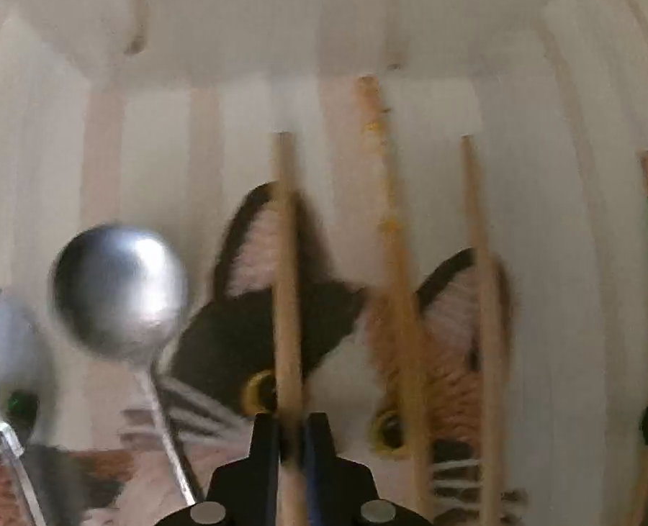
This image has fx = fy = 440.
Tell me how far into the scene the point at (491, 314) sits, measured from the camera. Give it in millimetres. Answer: 135 mm
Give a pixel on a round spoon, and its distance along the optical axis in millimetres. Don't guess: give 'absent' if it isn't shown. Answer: (119, 294), 114 mm
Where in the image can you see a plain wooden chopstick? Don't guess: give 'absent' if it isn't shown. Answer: (288, 291)
